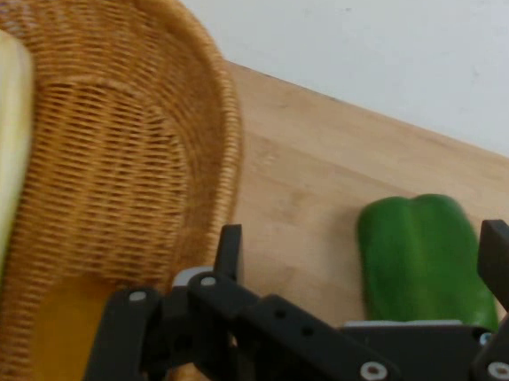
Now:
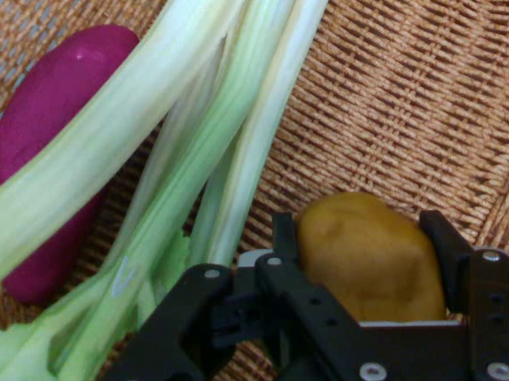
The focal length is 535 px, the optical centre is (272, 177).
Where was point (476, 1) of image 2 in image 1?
[139, 126]
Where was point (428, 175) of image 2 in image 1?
[125, 254]
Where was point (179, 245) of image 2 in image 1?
out of view
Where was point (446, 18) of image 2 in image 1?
[119, 144]
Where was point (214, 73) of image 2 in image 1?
out of view
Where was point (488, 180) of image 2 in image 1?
[164, 244]
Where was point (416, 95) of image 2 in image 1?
[110, 201]
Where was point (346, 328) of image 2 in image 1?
on the gripper
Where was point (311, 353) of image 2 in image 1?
on the gripper
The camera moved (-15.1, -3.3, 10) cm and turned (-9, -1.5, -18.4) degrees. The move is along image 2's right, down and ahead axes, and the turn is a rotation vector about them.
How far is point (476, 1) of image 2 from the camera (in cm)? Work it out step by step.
Same point in image 1: (139, 126)
Lens distortion: small
With the camera's turn undone = (139, 126) rotated by (9, 1.5, 18.4) degrees = (186, 2)
Disparity in x = 186 - 476 = -290 px
Pixels from centre = 186 - 272 = -86 px
Depth = (focal length * move right - pixels from centre * move ahead) / disparity = (535 * (-15.1) - (-86) * 10) / (-290) = (-8078.5 - (-860)) / (-290) = -7218.5 / (-290) = 24.9 cm
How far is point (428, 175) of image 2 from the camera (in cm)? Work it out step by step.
Same point in image 1: (125, 254)
Lens distortion: small
With the camera's turn undone = (125, 254) rotated by (9, 1.5, 18.4) degrees = (137, 123)
Disparity in x = 137 - 428 = -291 px
Pixels from centre = 137 - 272 = -135 px
Depth = (focal length * move right - pixels from centre * move ahead) / disparity = (535 * (-15.1) - (-135) * 10) / (-291) = (-8078.5 - (-1350)) / (-291) = -6728.5 / (-291) = 23.1 cm
